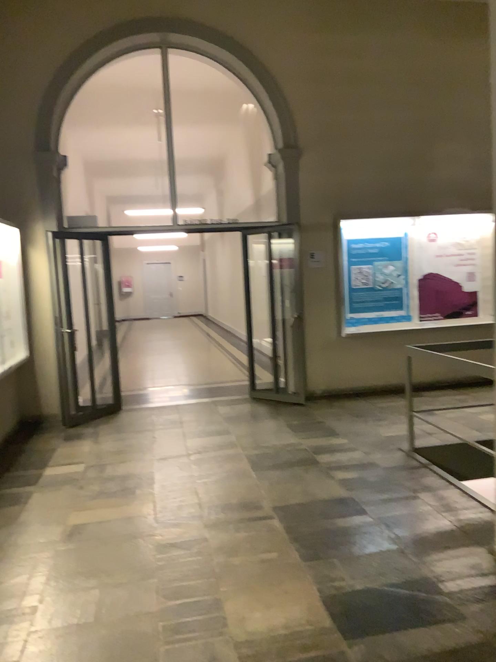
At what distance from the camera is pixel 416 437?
4867 mm

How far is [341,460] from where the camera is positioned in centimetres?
451

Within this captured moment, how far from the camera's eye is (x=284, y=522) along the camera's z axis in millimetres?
3453

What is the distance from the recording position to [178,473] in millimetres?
4395

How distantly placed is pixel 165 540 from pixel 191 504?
1.70 ft

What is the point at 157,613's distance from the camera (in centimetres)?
259

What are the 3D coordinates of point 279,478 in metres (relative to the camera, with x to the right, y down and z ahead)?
(0.24, 1.18, 4.20)

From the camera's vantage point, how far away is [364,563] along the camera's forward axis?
9.61ft

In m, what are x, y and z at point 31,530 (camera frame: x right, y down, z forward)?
(-1.38, 1.32, 3.52)

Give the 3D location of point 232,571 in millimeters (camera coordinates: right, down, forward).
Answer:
(-76, 1308, 2910)

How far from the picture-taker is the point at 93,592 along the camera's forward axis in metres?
2.79

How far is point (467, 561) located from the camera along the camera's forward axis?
290 centimetres

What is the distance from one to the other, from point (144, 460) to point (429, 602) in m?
2.78

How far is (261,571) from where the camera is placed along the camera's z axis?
9.50 feet
